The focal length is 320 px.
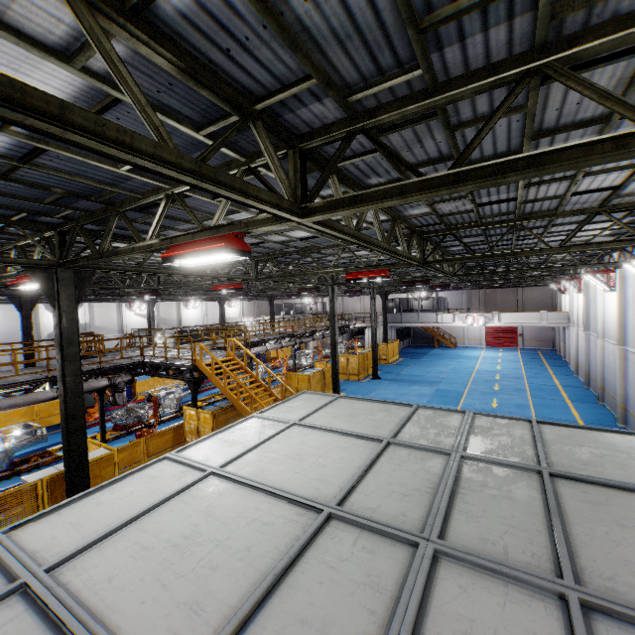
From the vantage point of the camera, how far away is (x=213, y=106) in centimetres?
374

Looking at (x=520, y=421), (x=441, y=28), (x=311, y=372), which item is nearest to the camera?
(x=441, y=28)

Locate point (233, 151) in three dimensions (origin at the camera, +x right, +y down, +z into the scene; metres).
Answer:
(-1.25, -2.47, 4.72)

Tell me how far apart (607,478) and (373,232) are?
8650 mm

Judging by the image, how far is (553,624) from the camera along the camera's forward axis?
2.24 meters

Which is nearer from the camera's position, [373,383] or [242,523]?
[242,523]

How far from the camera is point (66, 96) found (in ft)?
11.4

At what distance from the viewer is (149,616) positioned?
7.93 feet

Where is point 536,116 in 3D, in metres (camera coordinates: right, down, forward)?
(2.90, -2.66, 4.21)

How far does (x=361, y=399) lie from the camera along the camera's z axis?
7566 mm

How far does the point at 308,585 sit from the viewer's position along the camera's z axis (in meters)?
2.63

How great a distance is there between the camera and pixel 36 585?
2.66 meters

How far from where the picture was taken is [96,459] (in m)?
10.2

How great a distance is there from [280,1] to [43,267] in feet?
28.7

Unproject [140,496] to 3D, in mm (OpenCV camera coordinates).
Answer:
(-2224, 2249, 3986)

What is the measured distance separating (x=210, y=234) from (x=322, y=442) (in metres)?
4.02

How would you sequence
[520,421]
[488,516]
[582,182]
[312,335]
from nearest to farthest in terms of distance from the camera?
1. [488,516]
2. [520,421]
3. [582,182]
4. [312,335]

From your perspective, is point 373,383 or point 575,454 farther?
point 373,383

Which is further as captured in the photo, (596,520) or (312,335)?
(312,335)

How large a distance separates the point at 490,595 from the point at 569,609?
524 millimetres

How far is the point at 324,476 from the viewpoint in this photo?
14.0ft

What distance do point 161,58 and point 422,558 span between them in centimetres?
495

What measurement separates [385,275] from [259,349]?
14923 millimetres
